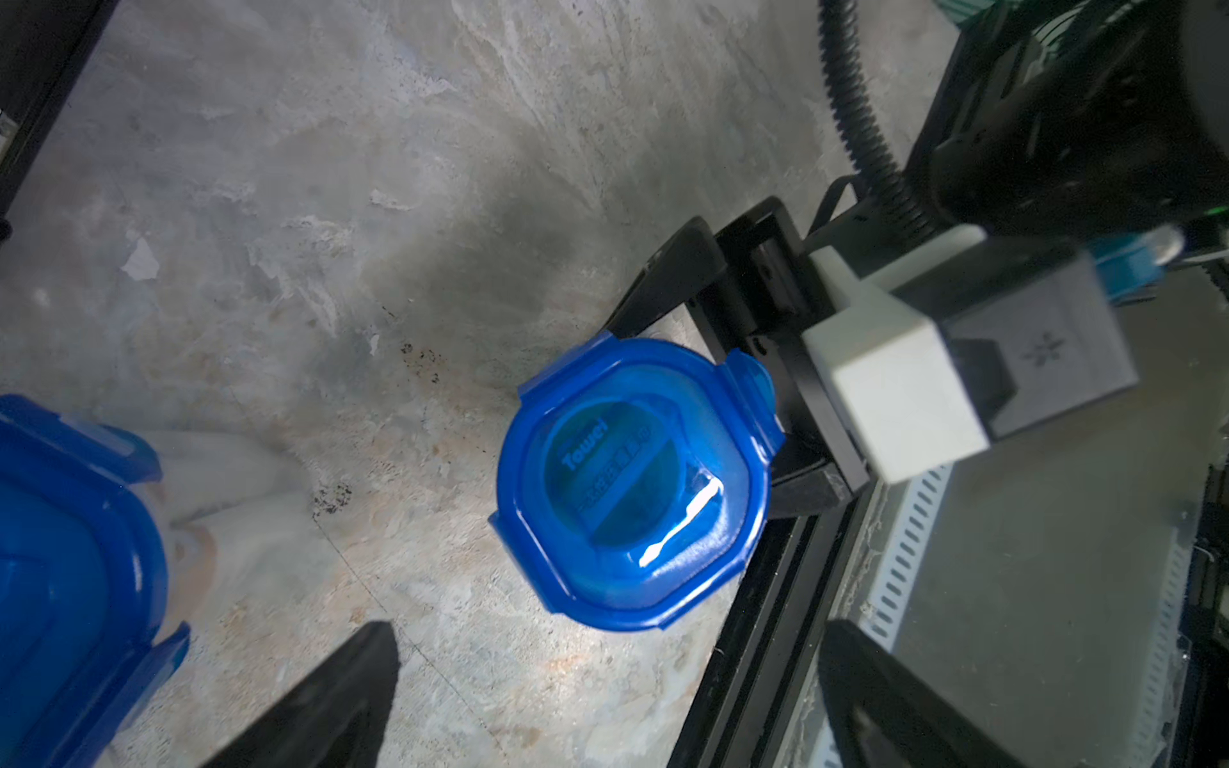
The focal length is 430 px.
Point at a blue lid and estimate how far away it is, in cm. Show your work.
Location: (642, 443)
Edge pixels: (499, 464), (766, 504)
Span in the image = sqrt((766 - 499)^2 + (504 - 464)^2) = 270 px
Actual span: about 8.7 cm
Distance = focal length * actual span / span in the image = 430 * 8.7 / 270 = 13.9 cm
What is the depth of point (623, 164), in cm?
30.2
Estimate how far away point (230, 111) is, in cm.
23.3
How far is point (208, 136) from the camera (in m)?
0.230
